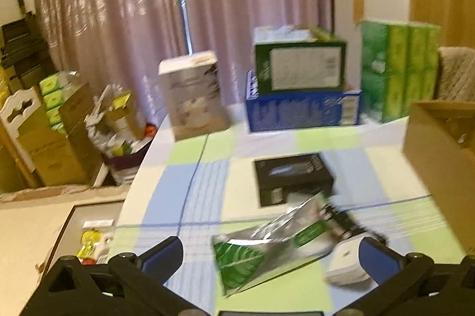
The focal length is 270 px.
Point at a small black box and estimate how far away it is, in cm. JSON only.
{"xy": [305, 174], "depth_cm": 44.7}
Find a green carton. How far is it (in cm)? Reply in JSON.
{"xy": [383, 37], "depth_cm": 52.7}
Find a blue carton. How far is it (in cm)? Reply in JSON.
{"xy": [283, 110], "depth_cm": 61.3}
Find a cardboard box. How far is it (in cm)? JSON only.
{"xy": [293, 58], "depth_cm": 54.1}
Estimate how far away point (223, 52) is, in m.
1.444
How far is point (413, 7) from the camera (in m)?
0.623
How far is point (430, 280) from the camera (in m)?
0.078
